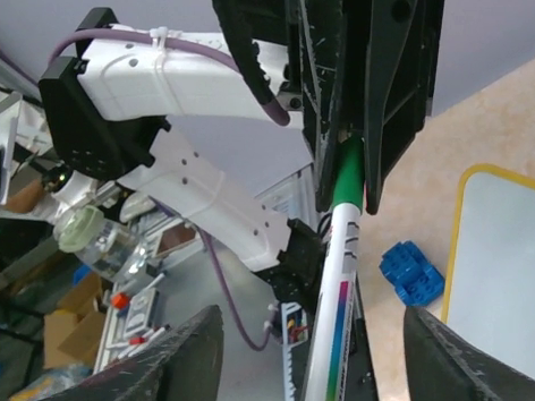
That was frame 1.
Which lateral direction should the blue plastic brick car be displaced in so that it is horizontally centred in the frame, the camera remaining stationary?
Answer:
left
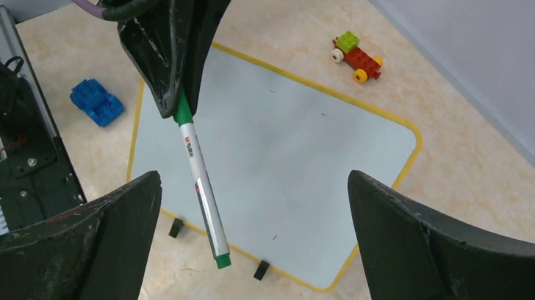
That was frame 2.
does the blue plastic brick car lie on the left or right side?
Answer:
left
